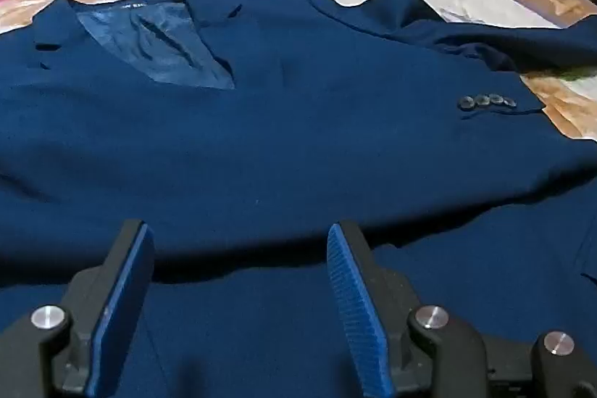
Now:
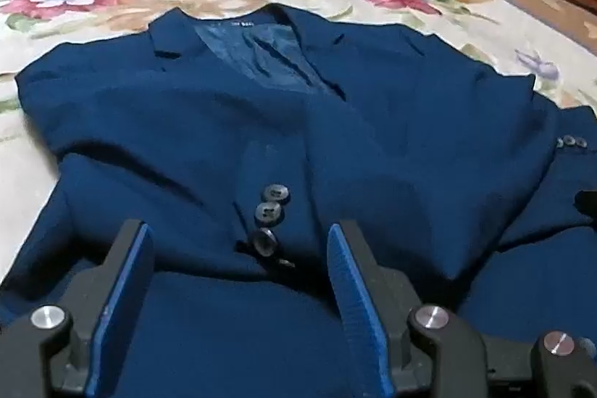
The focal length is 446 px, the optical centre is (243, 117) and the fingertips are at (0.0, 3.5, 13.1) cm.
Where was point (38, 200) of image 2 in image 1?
out of view
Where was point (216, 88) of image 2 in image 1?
[92, 78]
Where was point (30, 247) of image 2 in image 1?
out of view
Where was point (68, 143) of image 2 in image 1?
out of view
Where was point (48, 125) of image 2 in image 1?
out of view
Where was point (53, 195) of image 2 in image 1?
out of view
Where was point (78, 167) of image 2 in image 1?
out of view
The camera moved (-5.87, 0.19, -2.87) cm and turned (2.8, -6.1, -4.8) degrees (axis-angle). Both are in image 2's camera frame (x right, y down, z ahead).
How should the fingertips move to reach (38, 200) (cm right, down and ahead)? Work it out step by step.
Same point in image 1: out of view, so can't triangulate
Depth ≈ 25.1 cm
Right of the camera ≈ -12.6 cm
Down from the camera ≈ 5.1 cm
From the fingertips = (right, down, depth) - fingertips = (-12.6, 5.1, 25.1) - (0.0, 3.5, 13.1) = (-12.6, 1.6, 12.0) cm
If I closed now, would that point be between the fingertips? no
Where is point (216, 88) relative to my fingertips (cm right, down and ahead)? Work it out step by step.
Same point in image 1: (92, 78)
Lens distortion: too large to triangulate
Depth ≈ 29.5 cm
Right of the camera = (x - centre x) · depth / focal length = (216 - 243) · 29.5 / 446 = -1.8 cm
Down from the camera = (y - centre y) · depth / focal length = (88 - 117) · 29.5 / 446 = -1.9 cm
From the fingertips = (right, down, depth) - fingertips = (-1.8, -1.9, 29.5) - (0.0, 3.5, 13.1) = (-1.8, -5.4, 16.4) cm
If I closed now, would that point be between the fingertips? no
